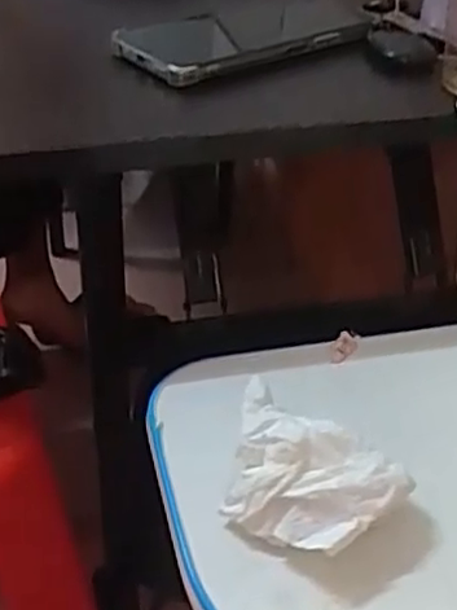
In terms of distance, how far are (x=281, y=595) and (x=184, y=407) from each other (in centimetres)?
11.7

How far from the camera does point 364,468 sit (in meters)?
0.338

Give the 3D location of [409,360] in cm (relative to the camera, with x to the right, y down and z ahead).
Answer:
(9.6, 3.0, 44.3)

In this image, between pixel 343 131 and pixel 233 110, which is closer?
pixel 343 131

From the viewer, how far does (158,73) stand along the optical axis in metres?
0.471

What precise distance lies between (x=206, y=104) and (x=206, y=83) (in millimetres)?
14

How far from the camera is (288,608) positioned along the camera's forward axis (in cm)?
31.6

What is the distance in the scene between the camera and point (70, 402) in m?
1.274

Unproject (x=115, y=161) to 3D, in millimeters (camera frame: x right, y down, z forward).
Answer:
(-57, -72, 411)

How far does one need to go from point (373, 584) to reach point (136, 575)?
1.962 feet

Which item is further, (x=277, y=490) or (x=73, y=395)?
(x=73, y=395)

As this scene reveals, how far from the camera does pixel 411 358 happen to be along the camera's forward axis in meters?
0.444

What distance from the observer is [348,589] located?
1.061ft

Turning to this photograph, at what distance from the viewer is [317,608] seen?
1.041 feet

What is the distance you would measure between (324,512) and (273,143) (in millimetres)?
202

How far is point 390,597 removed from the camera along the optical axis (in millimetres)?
323

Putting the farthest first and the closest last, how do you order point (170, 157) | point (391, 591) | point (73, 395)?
1. point (73, 395)
2. point (170, 157)
3. point (391, 591)

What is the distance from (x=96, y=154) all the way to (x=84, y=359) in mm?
987

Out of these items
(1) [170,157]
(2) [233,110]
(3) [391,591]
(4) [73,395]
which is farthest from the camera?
(4) [73,395]

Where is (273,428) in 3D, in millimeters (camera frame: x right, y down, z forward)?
(19, 52, 351)

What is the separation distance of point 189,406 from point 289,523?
100 millimetres

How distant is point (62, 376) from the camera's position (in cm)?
133.1

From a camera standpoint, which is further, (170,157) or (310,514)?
(170,157)
